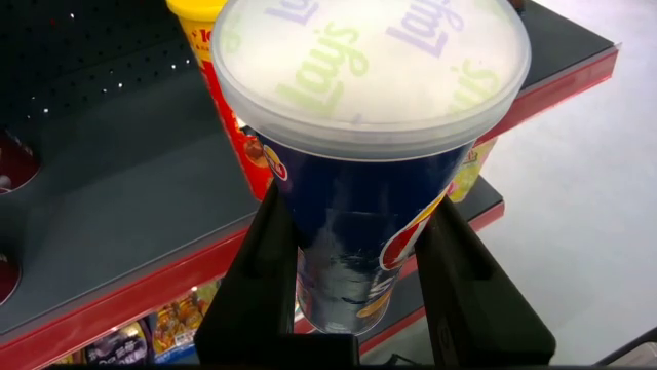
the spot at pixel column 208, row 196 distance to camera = 35 cm
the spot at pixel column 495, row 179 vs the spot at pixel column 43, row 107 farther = The spot at pixel column 495, row 179
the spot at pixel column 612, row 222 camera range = 134 cm
